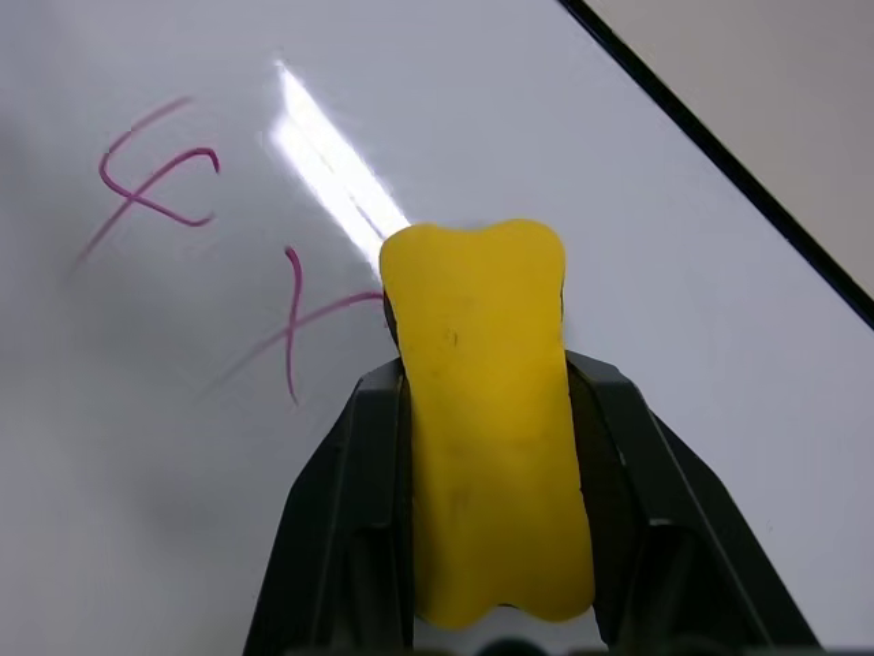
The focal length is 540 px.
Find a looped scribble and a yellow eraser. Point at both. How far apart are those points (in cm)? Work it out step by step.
Looped scribble: pixel (134, 197), depth ≈ 13.1 cm
Yellow eraser: pixel (474, 294), depth ≈ 9.2 cm
Offset across the image ≈ 8.4 cm
Depth offset = 13.1 − 9.2 = 3.9 cm
Total distance = √(offset across the image² + depth offset²) = √(8.4² + 3.9²) = 9.3 cm
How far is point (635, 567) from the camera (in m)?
0.06
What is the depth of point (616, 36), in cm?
13.4
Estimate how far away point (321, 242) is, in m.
0.13
